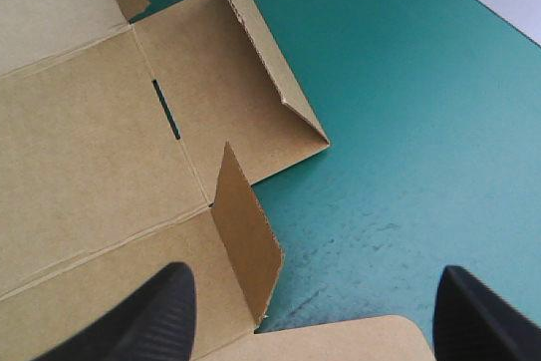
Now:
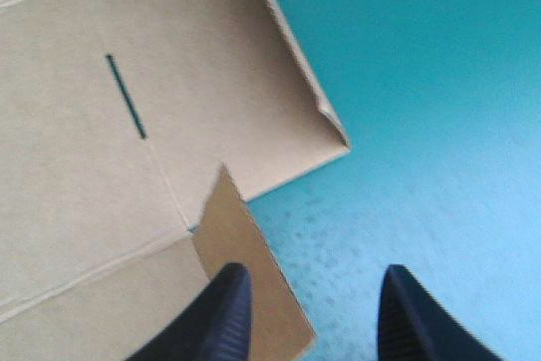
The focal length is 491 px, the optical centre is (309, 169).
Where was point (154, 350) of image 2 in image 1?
on the gripper
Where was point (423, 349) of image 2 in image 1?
on the gripper
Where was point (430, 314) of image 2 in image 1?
on the gripper
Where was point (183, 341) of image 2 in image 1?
on the gripper
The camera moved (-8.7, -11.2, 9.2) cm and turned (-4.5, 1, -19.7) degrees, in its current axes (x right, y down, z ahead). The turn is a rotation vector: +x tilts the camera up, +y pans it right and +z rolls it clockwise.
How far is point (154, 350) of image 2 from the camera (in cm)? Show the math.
In image 1: it moves with the camera, so can't triangulate
Estimated depth ≈ 8.0 cm
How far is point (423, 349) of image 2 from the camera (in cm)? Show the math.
In image 1: it moves with the camera, so can't triangulate
Estimated depth ≈ 8.3 cm
